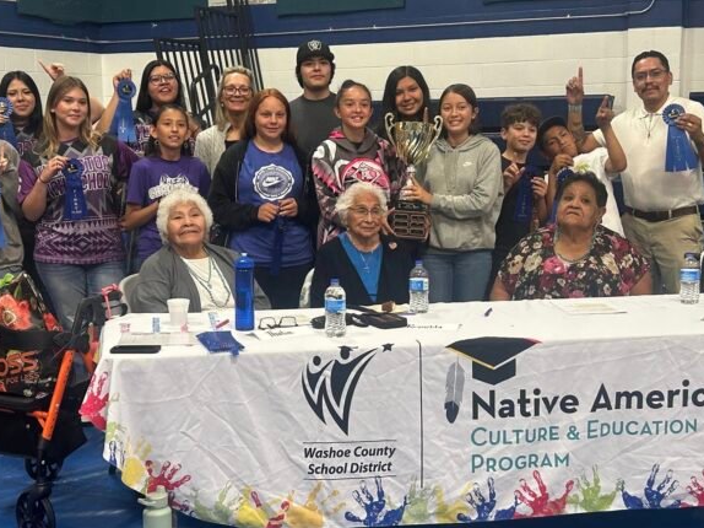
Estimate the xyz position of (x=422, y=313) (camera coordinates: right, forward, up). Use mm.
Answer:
(228, 3193, -161)

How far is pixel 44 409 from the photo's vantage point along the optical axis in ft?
9.94

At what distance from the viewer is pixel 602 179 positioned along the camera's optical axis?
14.1 ft

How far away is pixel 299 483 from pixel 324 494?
0.26 feet

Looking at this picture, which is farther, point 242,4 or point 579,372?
point 242,4

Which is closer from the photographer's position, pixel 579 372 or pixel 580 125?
pixel 579 372

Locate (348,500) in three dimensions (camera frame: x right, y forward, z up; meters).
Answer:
(-0.01, 2.86, -0.69)

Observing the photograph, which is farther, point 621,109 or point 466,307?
point 621,109

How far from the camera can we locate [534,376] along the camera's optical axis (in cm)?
288

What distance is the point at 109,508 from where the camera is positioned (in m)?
3.25

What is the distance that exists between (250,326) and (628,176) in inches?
78.2

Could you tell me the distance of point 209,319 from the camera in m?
3.14

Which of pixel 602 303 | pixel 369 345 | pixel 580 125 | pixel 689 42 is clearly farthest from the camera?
pixel 689 42

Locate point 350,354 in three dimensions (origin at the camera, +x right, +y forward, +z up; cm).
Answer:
(-1, 280, -26)

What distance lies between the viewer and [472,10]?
7.01 m

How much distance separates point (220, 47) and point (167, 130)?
3.54 metres

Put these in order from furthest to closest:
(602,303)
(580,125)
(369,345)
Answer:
1. (580,125)
2. (602,303)
3. (369,345)

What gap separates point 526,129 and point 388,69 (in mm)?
3146

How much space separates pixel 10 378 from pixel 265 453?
2.95ft

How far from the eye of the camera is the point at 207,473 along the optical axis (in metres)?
2.78

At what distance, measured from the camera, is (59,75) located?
4273 millimetres

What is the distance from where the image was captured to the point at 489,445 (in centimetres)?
290

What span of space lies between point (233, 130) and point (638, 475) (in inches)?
88.0
